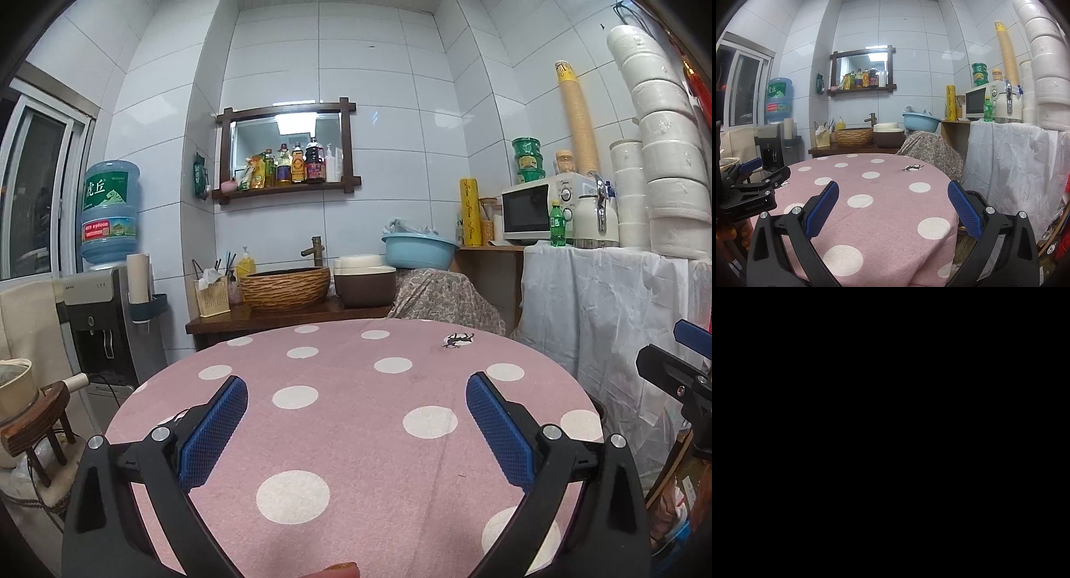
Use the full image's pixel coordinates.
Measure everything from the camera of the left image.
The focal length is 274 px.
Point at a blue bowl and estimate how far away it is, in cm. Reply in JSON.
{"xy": [420, 248], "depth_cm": 106.7}
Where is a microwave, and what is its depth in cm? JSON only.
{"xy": [534, 213], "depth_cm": 89.2}
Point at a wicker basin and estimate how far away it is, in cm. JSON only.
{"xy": [287, 289], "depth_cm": 96.2}
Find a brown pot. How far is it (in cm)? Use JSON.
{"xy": [365, 284], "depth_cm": 94.6}
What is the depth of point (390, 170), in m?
1.371
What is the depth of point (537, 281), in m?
0.786
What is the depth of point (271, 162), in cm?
119.8
